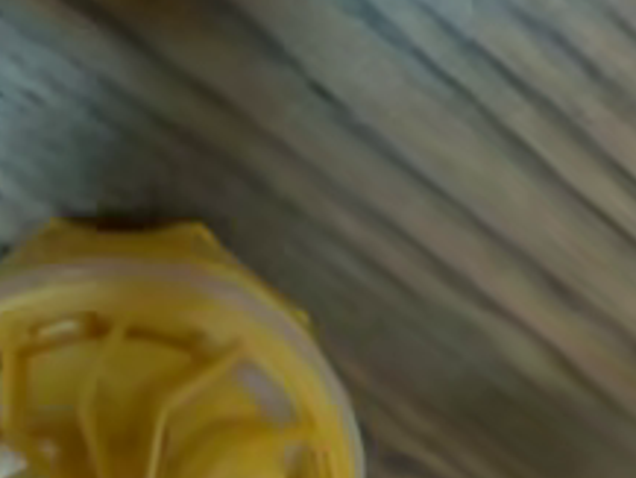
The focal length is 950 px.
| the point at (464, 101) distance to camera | 114 millimeters |
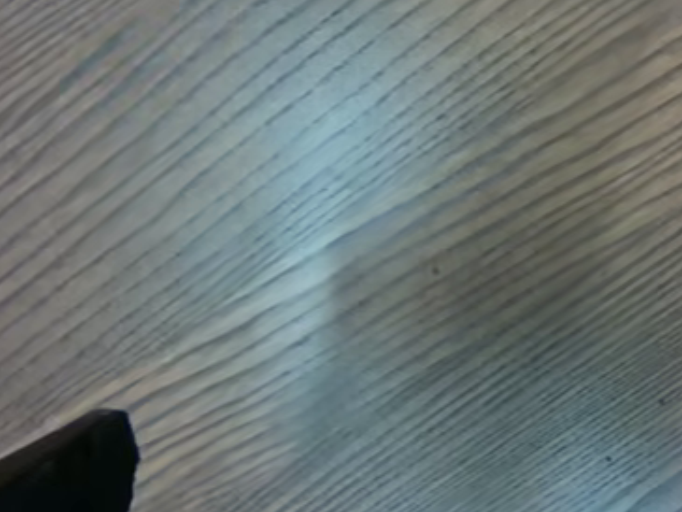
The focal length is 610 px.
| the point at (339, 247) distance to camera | 259 millimeters |
